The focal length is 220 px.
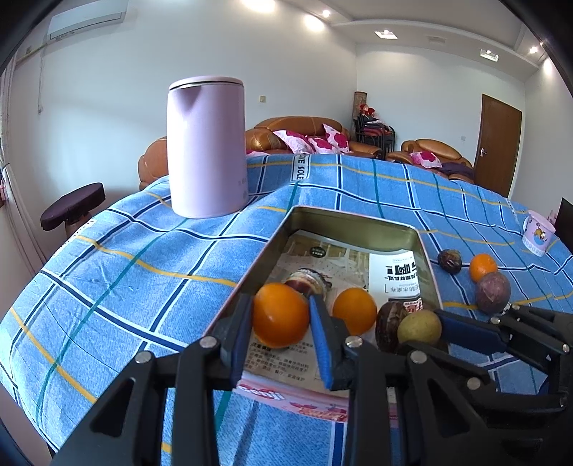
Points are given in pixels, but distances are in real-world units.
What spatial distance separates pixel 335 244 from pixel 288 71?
3139mm

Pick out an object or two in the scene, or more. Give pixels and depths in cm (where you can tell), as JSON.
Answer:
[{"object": "blue checked tablecloth", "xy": [125, 258], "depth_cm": 21.1}, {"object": "dark brown fruit", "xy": [389, 324], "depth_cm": 13.3}, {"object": "stool", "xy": [73, 206]}, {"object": "paper-lined metal tin", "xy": [353, 222], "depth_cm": 24.2}, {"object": "small printed cup", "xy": [538, 237]}, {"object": "tall pink kettle", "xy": [206, 147], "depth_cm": 27.1}]

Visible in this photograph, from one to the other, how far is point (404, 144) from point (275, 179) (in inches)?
150.06

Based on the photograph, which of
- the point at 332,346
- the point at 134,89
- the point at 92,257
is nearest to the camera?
the point at 332,346

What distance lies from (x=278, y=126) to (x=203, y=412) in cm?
270.0

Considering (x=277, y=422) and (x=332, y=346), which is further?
(x=277, y=422)

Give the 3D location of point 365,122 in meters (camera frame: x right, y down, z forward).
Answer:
(1.539, -2.212, 3.294)

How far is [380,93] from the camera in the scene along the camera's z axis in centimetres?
319.4

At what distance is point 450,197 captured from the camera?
0.367 m

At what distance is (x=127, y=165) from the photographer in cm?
156.3

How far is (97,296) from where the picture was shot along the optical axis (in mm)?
163

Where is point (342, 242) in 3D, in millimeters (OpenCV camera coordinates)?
(77, -4, 262)

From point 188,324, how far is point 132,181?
2.111m

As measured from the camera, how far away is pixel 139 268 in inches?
8.19

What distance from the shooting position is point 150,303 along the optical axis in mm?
175

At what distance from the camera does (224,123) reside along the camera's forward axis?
0.265 metres

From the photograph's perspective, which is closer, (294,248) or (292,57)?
(294,248)

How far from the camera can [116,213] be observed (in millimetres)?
272
